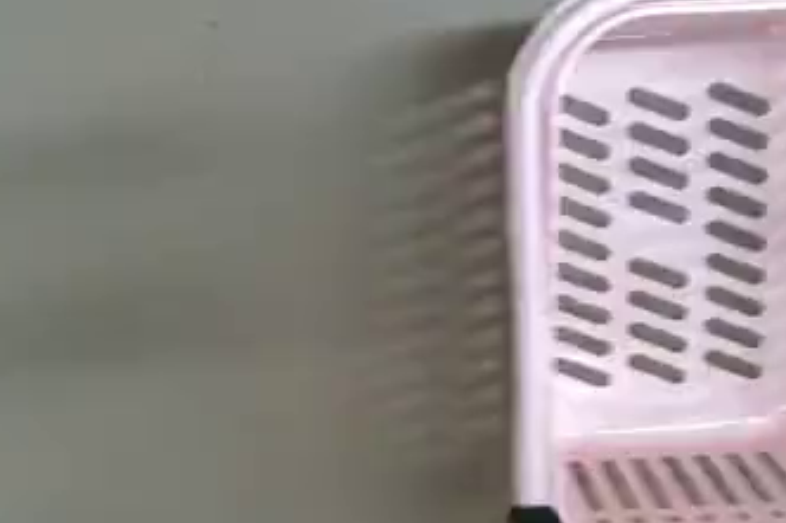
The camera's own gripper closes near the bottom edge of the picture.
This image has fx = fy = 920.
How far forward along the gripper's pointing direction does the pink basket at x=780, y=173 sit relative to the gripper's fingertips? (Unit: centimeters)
33 centimeters

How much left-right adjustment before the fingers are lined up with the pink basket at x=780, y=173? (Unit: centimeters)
right: 26 centimeters

